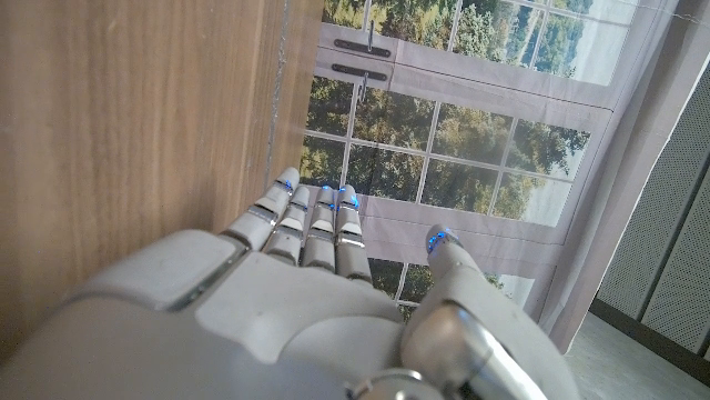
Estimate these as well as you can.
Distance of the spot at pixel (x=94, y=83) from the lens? 3.8 in.
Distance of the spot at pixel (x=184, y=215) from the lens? 6.8 in.
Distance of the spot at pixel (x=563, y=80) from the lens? 23.3 in.
